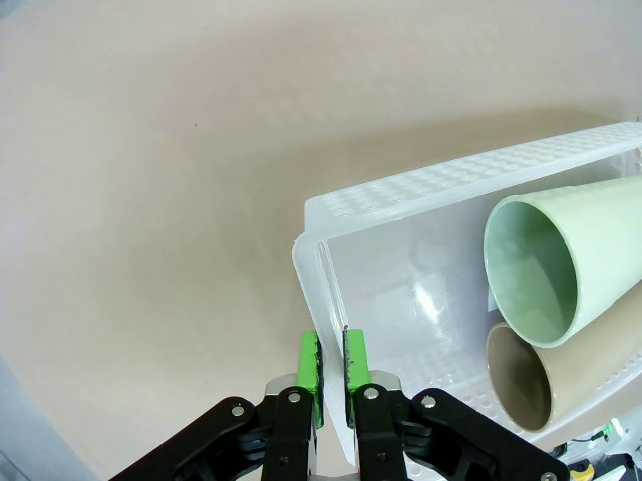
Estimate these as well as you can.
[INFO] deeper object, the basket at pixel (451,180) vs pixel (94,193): Pixel (94,193).
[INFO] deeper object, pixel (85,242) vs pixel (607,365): Pixel (85,242).
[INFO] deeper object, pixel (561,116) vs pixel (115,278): Pixel (115,278).
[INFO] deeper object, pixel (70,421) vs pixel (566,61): Pixel (70,421).
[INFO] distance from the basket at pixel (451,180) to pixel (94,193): 23 cm.
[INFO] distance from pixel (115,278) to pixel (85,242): 4 cm.
